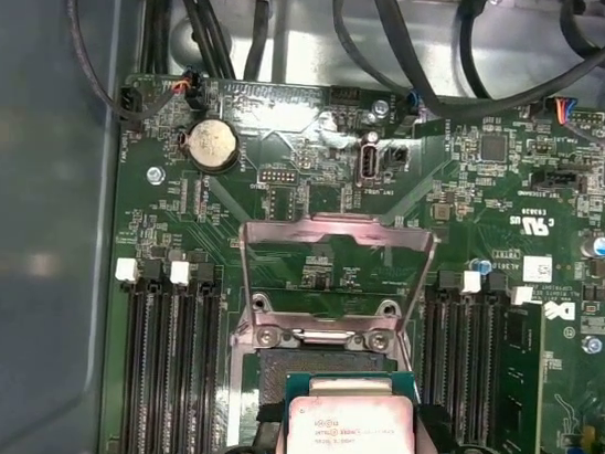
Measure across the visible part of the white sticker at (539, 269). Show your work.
Actual size ≈ 1.3 cm
Edge pixels: (523, 269), (551, 269)
Size in the image = 551 - 523 = 28 px
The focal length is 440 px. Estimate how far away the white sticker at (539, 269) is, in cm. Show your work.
Distance = focal length * actual size / size in the image = 440 * 1.3 / 28 = 20.4 cm
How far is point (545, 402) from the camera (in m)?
0.19
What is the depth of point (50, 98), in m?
0.14
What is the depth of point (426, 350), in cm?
18.9
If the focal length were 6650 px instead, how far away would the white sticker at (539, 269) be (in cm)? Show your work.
Distance = focal length * actual size / size in the image = 6650 * 1.3 / 28 = 308.8 cm
